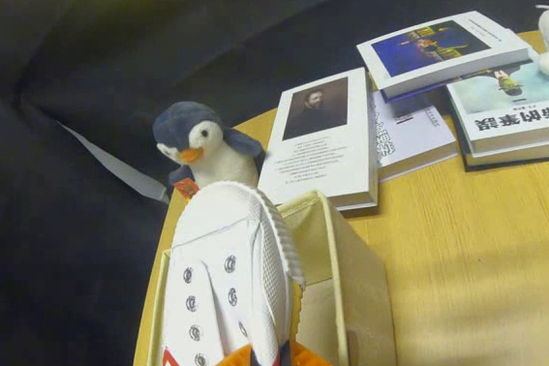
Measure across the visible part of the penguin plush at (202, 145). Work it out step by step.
True size ≈ 14.6 cm
Opposite edges: (160, 151), (253, 139)
Size in the image = sqrt((253 - 160)^2 + (151 - 139)^2) = 94 px
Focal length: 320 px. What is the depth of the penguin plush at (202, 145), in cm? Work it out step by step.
Depth = focal length * true size / size in the image = 320 * 14.6 / 94 = 49.7 cm
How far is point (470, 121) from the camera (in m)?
0.30
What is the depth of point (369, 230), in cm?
40.5
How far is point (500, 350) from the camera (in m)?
0.23
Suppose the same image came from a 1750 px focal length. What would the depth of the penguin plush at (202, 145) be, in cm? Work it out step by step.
Depth = focal length * true size / size in the image = 1750 * 14.6 / 94 = 271.8 cm
